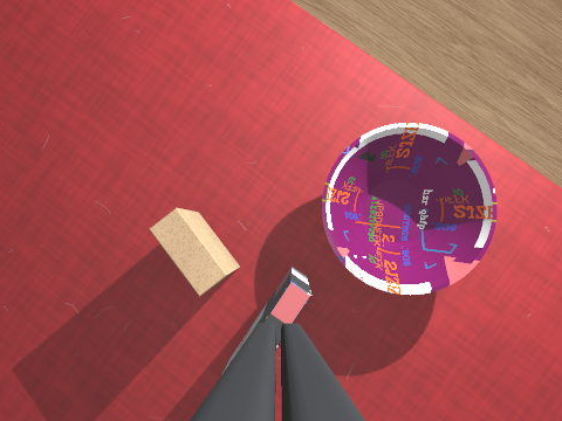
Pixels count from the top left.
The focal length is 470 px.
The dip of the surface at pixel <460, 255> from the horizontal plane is 54 degrees.
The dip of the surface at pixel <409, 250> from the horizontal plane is 47 degrees.
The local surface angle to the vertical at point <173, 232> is 90 degrees.
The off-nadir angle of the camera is 3 degrees.
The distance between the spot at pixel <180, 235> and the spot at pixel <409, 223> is 210 mm.
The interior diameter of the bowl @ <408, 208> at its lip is 135 mm.
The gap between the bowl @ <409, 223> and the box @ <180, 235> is 83 mm.
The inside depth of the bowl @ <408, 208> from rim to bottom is 47 mm.
